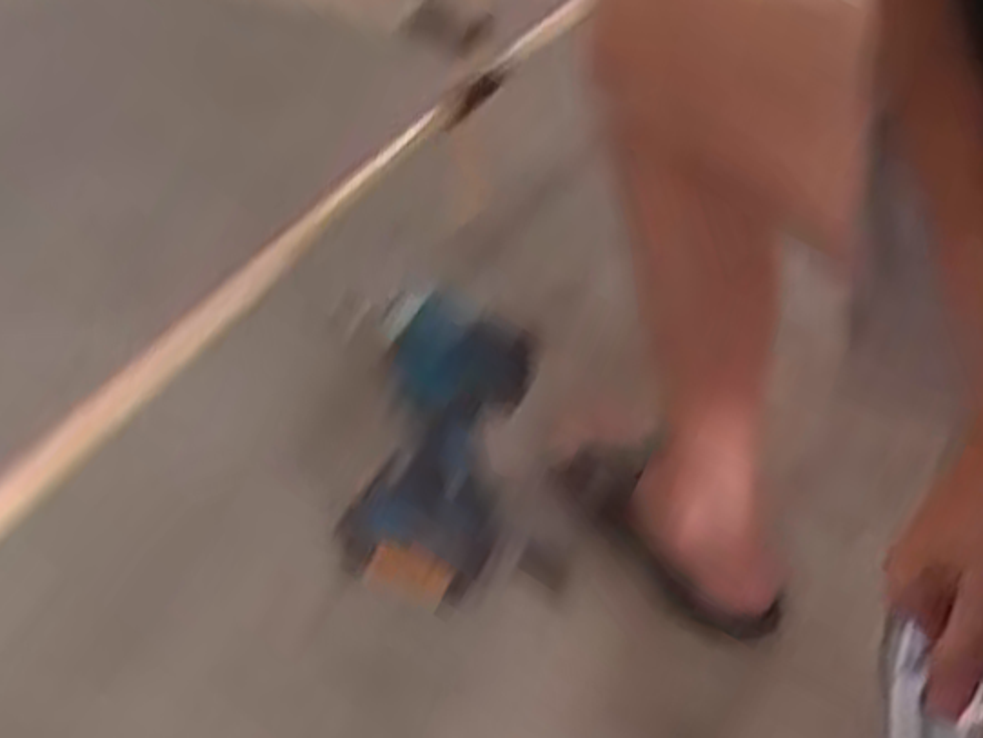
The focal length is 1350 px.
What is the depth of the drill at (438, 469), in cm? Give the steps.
Edges: (450, 292), (411, 598)
Actual size ~ 22.9 cm
Size in the image = sqrt((450 - 411)**2 + (598 - 292)**2) = 308 px
Distance = focal length * actual size / size in the image = 1350 * 22.9 / 308 = 100.4 cm
